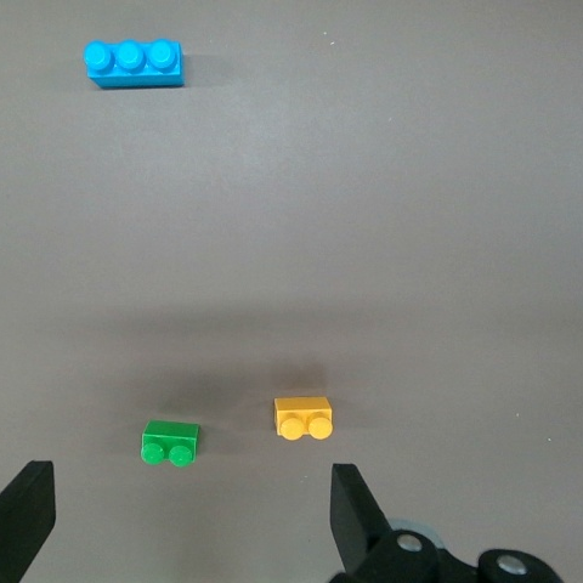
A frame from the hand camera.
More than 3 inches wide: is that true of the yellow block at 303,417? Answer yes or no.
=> No.
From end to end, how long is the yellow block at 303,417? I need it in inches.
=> Around 2.5 inches long.
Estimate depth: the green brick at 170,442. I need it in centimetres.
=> 53.6 centimetres from the camera.
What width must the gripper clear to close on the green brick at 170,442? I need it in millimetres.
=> Around 64 millimetres across.
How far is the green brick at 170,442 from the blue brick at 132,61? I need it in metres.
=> Estimated: 0.405 metres.
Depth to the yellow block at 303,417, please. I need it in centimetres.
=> The depth is 53.0 centimetres.
